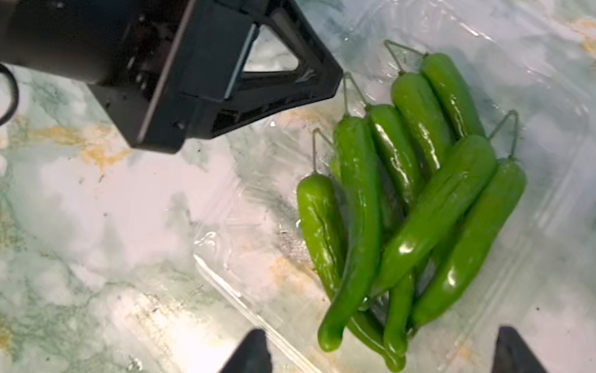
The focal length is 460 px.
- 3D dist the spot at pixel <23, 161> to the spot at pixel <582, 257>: 336 mm.
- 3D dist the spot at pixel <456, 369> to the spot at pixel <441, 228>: 81 mm.
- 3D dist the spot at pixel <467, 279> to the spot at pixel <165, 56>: 171 mm.
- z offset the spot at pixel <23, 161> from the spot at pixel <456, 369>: 55 mm.
